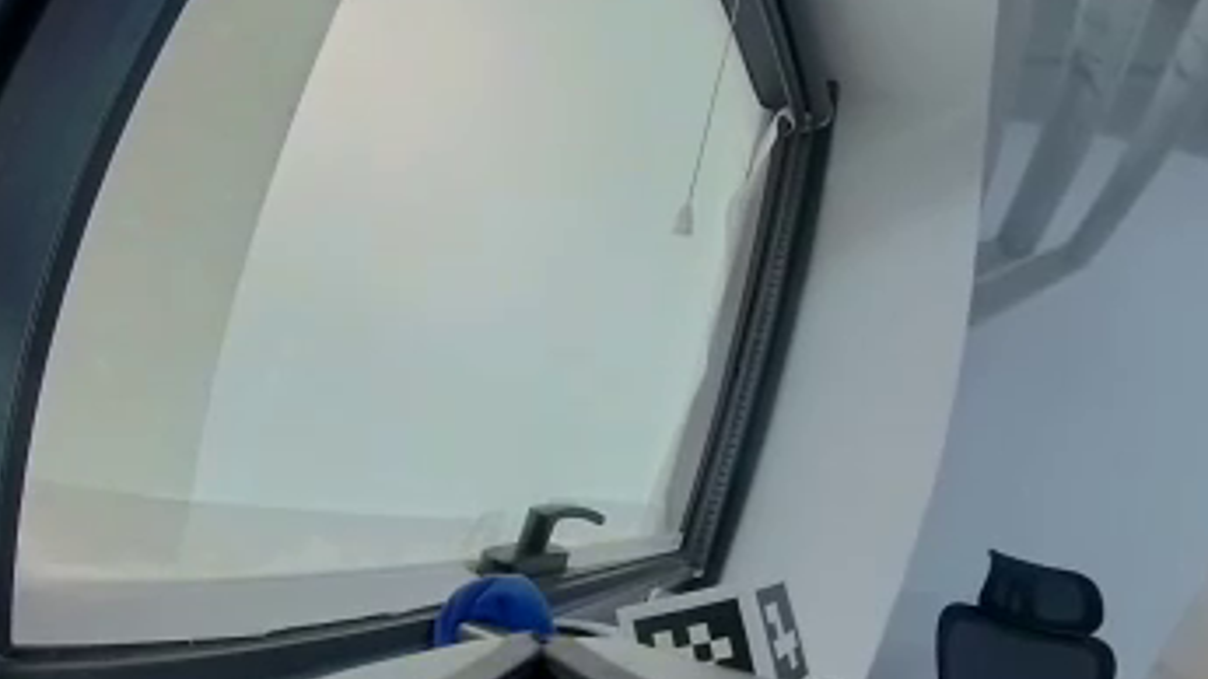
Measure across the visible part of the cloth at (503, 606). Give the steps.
Physical size ≈ 6.6 cm
Opposite edges: (444, 611), (549, 603)
Apparent size = √((549 − 444)² + (611 − 603)²) = 105 px
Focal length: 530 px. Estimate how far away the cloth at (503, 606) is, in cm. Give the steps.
Distance from the camera = focal length × physical size / apparent size = 530 × 6.6 / 105 = 33.3 cm
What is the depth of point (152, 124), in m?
0.187
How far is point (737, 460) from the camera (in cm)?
75.5
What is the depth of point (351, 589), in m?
0.311
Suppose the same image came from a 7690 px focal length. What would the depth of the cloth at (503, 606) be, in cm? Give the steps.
Distance from the camera = focal length × physical size / apparent size = 7690 × 6.6 / 105 = 483.4 cm
